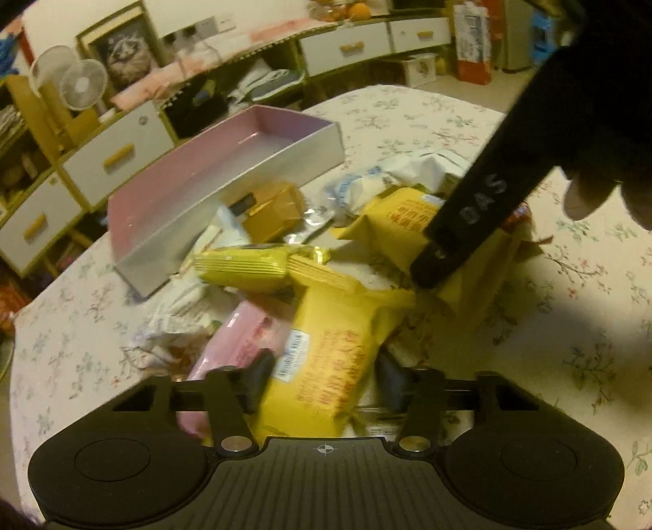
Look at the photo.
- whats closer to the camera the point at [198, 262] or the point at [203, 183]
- the point at [198, 262]
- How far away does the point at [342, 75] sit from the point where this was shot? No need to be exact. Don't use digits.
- one hundred seventeen centimetres
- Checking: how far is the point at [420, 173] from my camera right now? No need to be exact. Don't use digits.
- twenty centimetres
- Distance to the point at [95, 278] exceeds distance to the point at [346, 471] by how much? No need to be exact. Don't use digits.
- twenty-five centimetres
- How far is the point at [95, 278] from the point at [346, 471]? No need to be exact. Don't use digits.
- thirty-eight centimetres
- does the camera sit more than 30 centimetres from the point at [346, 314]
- no
